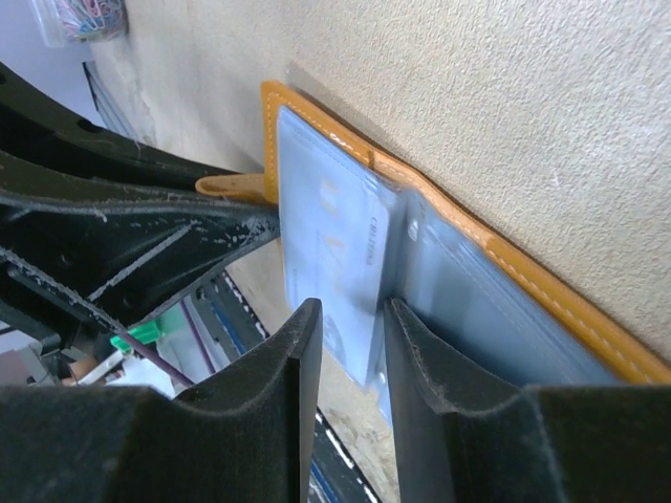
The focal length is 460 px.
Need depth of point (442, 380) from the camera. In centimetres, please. 8 cm.
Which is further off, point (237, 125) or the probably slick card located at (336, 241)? Point (237, 125).
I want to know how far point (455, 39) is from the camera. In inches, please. 4 in.
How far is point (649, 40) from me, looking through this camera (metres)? 0.07 m.
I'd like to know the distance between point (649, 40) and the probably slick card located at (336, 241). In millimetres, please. 100 mm.
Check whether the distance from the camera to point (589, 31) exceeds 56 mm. Yes.
